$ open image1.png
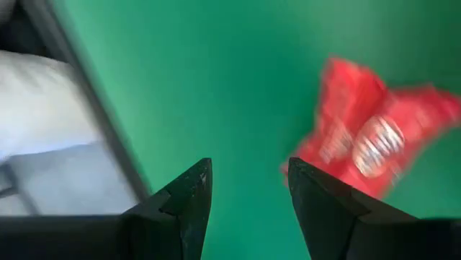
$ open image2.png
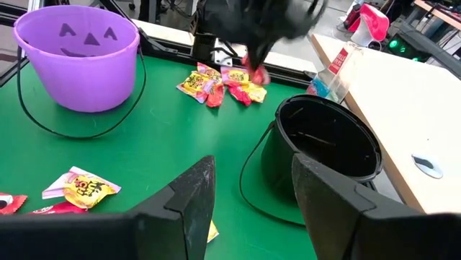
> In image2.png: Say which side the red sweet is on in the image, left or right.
left
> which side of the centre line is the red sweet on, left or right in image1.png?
right
